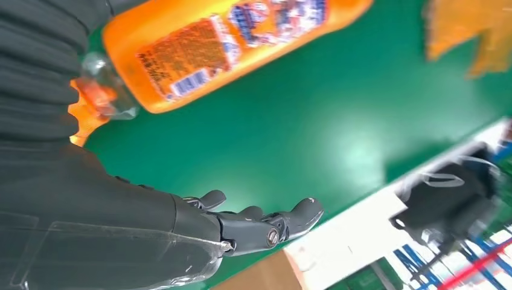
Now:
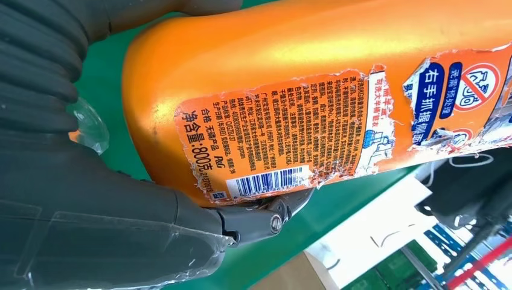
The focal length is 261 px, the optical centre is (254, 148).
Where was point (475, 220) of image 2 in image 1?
[440, 234]
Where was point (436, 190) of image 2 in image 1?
[411, 205]
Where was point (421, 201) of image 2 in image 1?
[395, 215]
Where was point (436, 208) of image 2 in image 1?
[407, 222]
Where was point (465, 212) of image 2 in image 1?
[432, 227]
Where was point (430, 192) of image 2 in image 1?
[404, 206]
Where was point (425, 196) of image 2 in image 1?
[399, 209]
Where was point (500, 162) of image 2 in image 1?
[467, 185]
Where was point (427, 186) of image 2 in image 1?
[403, 201]
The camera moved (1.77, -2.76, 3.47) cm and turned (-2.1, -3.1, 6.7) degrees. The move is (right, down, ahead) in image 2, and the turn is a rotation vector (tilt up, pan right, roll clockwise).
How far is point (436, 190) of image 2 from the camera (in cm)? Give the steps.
Same point in image 1: (411, 205)
Lens distortion: small
With the camera's turn undone = (411, 205) rotated by (2.1, 3.1, -6.7) degrees = (435, 177)
Shift in y = 177 - 190 = -13 px
Pixels from centre = 177 - 148 = 29 px
Depth = (focal length · move down - pixels from centre · move ahead) / shift = (261 · (-2.76) - 29 · 3.47) / (-13) = (-720.36 - 100.63) / (-13) = -820.99 / (-13) = 63.2 cm
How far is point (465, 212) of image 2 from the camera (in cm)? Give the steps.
Same point in image 1: (432, 227)
Lens distortion: small
With the camera's turn undone = (432, 227) rotated by (2.1, 3.1, -6.7) degrees = (460, 197)
Shift in y = 197 - 212 = -15 px
Pixels from centre = 197 - 148 = 49 px
Depth = (focal length · move down - pixels from centre · move ahead) / shift = (261 · (-2.76) - 49 · 3.47) / (-15) = (-720.36 - 170.03) / (-15) = -890.39 / (-15) = 59.4 cm
